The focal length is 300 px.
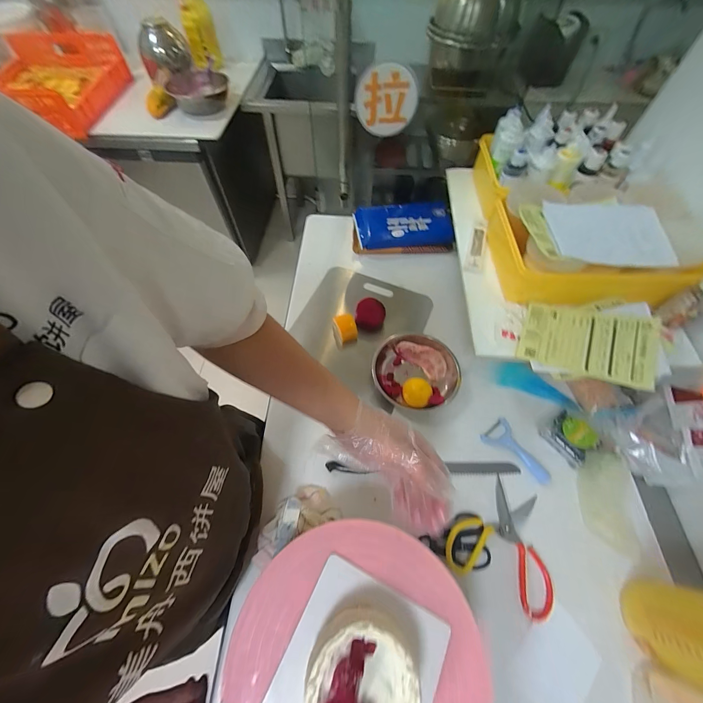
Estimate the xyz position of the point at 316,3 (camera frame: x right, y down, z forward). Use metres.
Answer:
(-0.190, -1.913, 1.655)

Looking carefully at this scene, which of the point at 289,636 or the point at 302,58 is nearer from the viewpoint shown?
the point at 289,636

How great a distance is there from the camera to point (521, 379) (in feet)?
2.168

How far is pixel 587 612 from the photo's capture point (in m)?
0.478

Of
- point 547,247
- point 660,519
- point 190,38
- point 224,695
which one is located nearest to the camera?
point 224,695

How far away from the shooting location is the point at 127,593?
0.233 meters

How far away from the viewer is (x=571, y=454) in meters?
0.572

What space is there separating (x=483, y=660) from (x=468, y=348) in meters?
0.515

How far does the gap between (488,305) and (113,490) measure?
608 mm

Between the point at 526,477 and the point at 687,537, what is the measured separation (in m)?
0.283

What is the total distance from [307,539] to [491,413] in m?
0.448

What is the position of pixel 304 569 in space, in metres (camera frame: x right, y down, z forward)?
(-0.060, 0.279, 0.386)

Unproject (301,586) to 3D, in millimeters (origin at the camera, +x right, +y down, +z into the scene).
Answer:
(-63, 296, 379)

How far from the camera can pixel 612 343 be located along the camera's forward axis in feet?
1.631

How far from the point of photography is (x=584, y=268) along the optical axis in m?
0.499

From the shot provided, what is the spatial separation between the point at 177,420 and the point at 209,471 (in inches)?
3.62

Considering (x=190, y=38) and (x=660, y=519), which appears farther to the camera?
(x=190, y=38)

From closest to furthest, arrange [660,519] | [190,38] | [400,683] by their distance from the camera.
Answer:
1. [400,683]
2. [660,519]
3. [190,38]

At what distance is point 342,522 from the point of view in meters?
0.410

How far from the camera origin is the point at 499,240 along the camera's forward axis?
2.173 feet

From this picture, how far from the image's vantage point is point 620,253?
555 millimetres

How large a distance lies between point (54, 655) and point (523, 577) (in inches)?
23.22
